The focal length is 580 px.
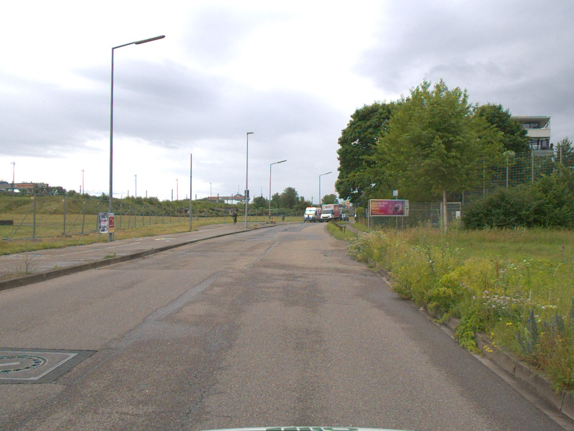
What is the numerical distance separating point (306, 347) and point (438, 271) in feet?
12.2

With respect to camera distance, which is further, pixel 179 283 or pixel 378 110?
pixel 378 110

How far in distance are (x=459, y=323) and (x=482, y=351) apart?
3.36 ft

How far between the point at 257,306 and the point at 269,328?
171 cm

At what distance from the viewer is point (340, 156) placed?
69684 mm

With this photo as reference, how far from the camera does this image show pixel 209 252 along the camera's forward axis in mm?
20541

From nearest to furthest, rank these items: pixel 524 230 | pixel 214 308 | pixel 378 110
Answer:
pixel 214 308 → pixel 524 230 → pixel 378 110

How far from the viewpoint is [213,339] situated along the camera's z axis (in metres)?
6.84

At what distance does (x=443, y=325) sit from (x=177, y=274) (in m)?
7.06

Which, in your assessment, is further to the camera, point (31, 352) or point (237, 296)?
point (237, 296)

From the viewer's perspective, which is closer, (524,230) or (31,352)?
(31,352)

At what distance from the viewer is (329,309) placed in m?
9.07

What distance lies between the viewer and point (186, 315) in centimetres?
827

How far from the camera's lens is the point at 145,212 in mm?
53107

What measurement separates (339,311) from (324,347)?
2.35 m

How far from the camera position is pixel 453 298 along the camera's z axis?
853 cm

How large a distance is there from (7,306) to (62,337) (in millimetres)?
2581

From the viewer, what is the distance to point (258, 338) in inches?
271

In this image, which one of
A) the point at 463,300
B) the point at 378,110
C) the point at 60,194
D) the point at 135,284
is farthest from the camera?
the point at 378,110

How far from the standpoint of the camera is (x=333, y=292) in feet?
36.5

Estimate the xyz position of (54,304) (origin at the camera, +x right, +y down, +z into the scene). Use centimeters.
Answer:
(-365, 133, 907)

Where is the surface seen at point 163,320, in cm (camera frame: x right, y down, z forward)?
(-168, 136, 788)

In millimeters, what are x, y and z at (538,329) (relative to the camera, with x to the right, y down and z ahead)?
(2357, 1017, 5465)
